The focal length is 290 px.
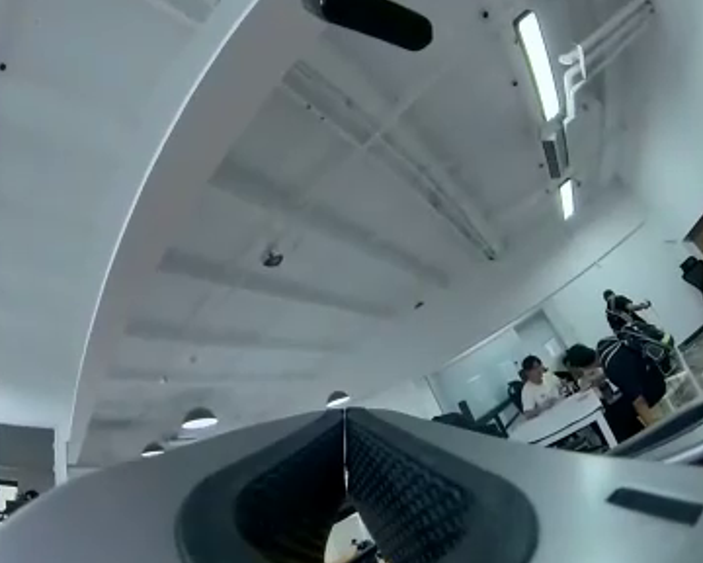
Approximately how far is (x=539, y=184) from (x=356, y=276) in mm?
3298

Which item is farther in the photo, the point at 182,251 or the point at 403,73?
the point at 182,251

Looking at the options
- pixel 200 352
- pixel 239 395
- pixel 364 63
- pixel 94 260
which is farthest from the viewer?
pixel 239 395

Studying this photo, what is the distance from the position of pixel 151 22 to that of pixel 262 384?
21.276ft

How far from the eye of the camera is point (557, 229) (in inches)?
216.41

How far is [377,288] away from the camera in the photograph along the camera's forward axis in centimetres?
524.0

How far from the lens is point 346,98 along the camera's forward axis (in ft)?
6.911

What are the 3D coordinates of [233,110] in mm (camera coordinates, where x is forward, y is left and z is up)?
(826, 380, 551)

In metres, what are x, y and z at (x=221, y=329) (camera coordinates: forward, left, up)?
(4.488, 2.087, -0.783)

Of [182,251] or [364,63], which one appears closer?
[364,63]

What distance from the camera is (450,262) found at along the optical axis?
5.438 metres

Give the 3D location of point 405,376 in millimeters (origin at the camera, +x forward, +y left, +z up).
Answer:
(6624, -1243, -2200)

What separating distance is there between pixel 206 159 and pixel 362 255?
333.6 cm

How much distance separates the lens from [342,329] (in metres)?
6.022

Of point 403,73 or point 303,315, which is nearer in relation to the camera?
point 403,73

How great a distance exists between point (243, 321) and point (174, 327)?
1.057m

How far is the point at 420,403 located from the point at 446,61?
266.42 inches

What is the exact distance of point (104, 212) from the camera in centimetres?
232.1

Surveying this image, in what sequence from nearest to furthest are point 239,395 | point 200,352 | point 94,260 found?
point 94,260 → point 200,352 → point 239,395

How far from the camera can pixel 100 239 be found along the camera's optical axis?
2.525 meters

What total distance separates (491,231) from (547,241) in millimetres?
2085

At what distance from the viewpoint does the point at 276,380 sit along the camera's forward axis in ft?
21.315

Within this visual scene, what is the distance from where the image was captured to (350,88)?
81.12 inches
